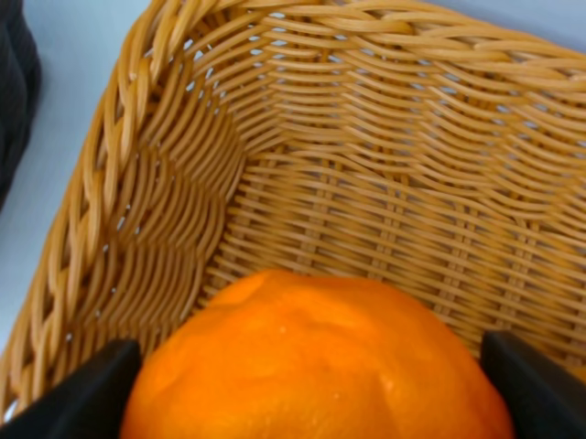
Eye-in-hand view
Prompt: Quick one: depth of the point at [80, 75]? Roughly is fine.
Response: 24 centimeters.

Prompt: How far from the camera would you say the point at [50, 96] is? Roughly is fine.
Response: 24 centimeters.

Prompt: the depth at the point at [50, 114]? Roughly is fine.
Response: 24 centimeters.

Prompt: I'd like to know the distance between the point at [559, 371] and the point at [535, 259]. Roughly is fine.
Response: 12 centimeters.

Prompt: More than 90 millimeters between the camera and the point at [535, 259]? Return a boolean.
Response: True

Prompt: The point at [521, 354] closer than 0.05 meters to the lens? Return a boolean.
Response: False

